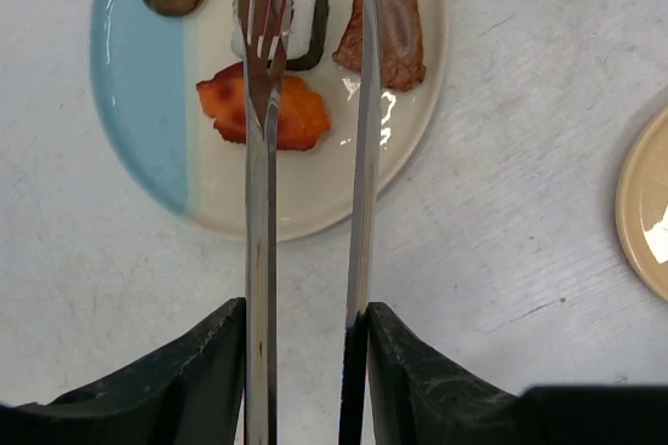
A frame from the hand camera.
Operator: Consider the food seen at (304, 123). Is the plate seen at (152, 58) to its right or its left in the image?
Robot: Left.
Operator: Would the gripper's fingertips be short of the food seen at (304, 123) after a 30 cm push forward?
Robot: No.
